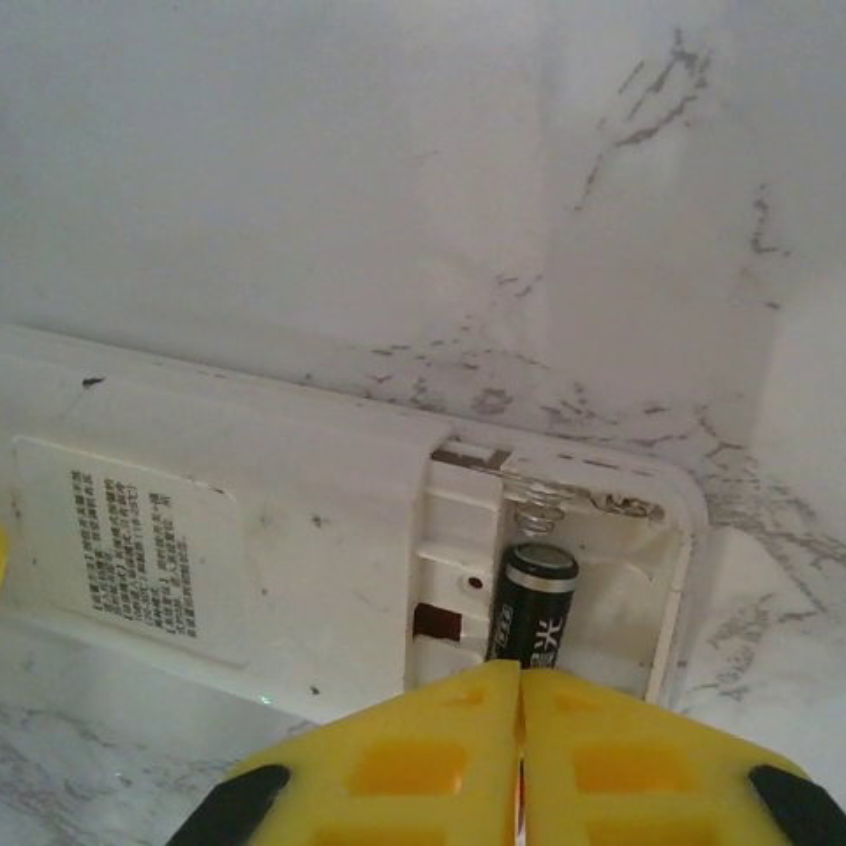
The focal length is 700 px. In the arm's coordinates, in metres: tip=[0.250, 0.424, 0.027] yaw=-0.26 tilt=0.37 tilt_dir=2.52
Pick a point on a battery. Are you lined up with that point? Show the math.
Battery: pixel (536, 586)
Spot straight below the gripper: (553, 640)
Offset right in the image ~ 0.001 m
Offset up in the image ~ 0.015 m
Image right, in the arm's axes = (cos(yaw), sin(yaw)) = (cos(-0.26), sin(-0.26)) = (0.966, -0.257)
Image up, in the arm's axes = (-sin(yaw), cos(yaw)) = (0.257, 0.966)
Move = offset right * image right + offset up * image up = 0.001 * (0.966, -0.257) + 0.015 * (0.257, 0.966) = (0.005, 0.014) m
New position = tip + move = (0.250, 0.424) + (0.005, 0.014) = (0.255, 0.438) m
Distance to move = sqrt(0.005**2 + 0.014**2) = 0.015 m
Lined up (within 0.02 m)? 0.015 < 0.02, so yes
